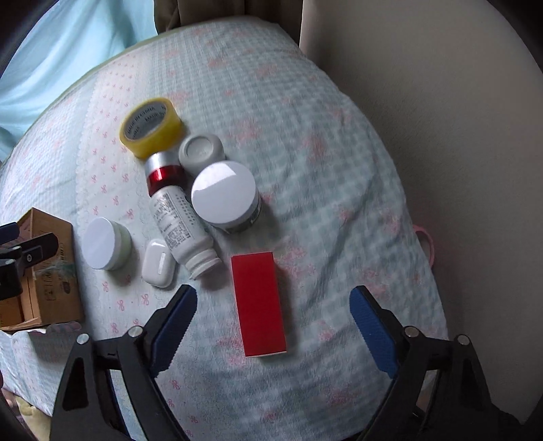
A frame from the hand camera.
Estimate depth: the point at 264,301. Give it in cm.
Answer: Depth: 18.7cm.
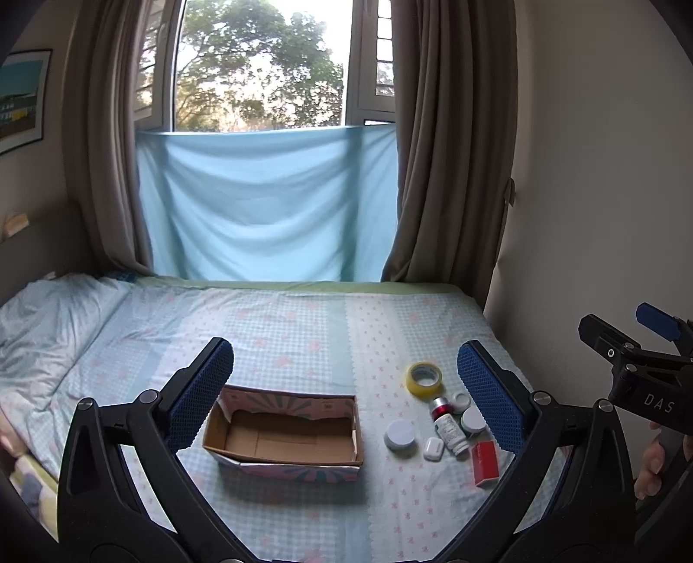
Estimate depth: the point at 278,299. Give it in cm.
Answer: Depth: 96.6cm.
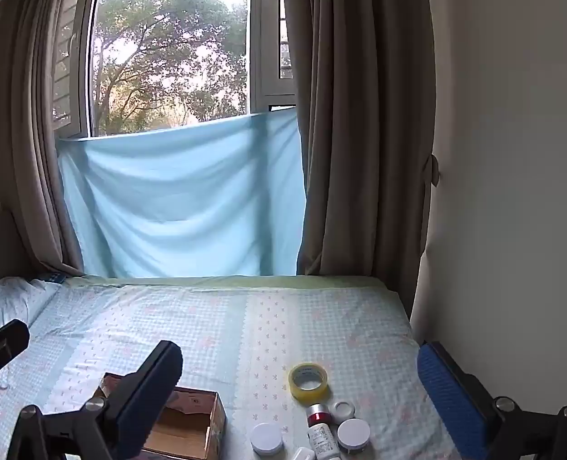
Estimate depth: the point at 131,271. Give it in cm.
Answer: Depth: 133.7cm.
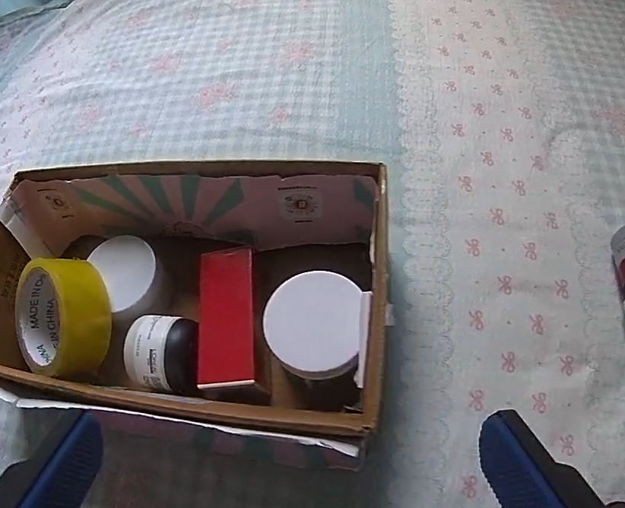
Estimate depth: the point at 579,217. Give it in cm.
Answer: Depth: 35.3cm.
